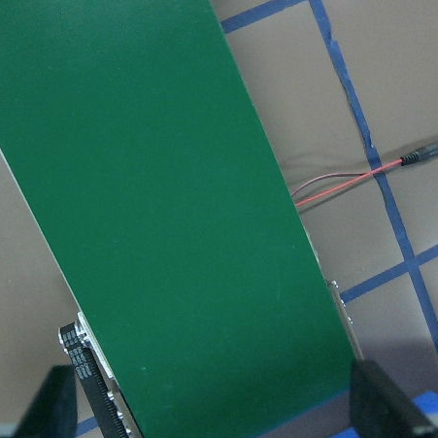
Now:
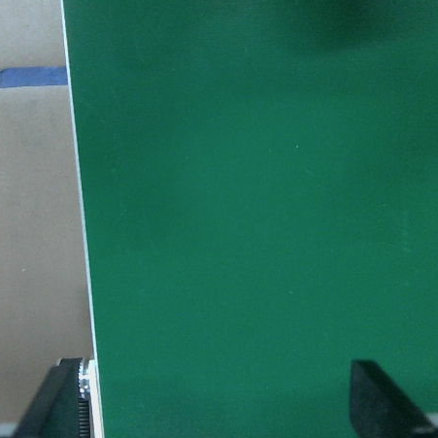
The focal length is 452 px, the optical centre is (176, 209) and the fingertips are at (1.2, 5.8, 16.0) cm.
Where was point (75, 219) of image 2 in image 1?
[34, 230]
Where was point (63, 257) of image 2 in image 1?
[35, 261]
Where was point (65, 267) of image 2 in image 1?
[39, 267]
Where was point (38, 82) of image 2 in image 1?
out of view
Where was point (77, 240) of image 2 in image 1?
[41, 245]
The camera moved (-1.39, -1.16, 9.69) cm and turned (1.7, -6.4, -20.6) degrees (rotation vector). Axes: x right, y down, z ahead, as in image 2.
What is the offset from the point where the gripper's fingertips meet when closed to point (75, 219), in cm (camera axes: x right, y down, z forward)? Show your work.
Match in image 1: (34, 230)
Lens distortion: small
Without the rotation = (34, 230) rotated by (-1.7, 6.4, 20.6) degrees = (86, 201)
Disparity in y = 201 - 219 = -18 px
Pixels from centre = 201 - 209 = -8 px
Depth = (focal length × move down - pixels from centre × move ahead) / disparity = (452 × (-1.16) - (-8) × 9.69) / (-18) = (-524.32 - (-77.52)) / (-18) = -446.8 / (-18) = 24.8 cm
Right of the camera = (x - centre x) × depth / focal length = (75 - 176) × 24.8 / 452 = -5.5 cm
Down from the camera = (y - centre y) × depth / focal length = (219 - 209) × 24.8 / 452 = 0.5 cm
Offset = (right, down, depth) - fingertips = (-5.5, 0.5, 24.8) - (1.2, 5.8, 16.0) = (-6.7, -5.3, 8.8) cm
Between the fingers? no
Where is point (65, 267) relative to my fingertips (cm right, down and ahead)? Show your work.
Match in image 1: (39, 267)
Lens distortion: small
Without the rotation = (39, 267) rotated by (-1.7, 6.4, 20.6) degrees = (78, 237)
Disparity in y = 237 - 267 = -30 px
Pixels from centre = 237 - 209 = 28 px
Depth = (focal length × move down - pixels from centre × move ahead) / disparity = (452 × (-1.16) - 28 × 9.69) / (-30) = (-524.32 - 271.32) / (-30) = -795.64 / (-30) = 26.5 cm
Right of the camera = (x - centre x) × depth / focal length = (65 - 176) × 26.5 / 452 = -6.5 cm
Down from the camera = (y - centre y) × depth / focal length = (267 - 209) × 26.5 / 452 = 3.4 cm
Offset = (right, down, depth) - fingertips = (-6.5, 3.4, 26.5) - (1.2, 5.8, 16.0) = (-7.7, -2.4, 10.5) cm
Between the fingers? no
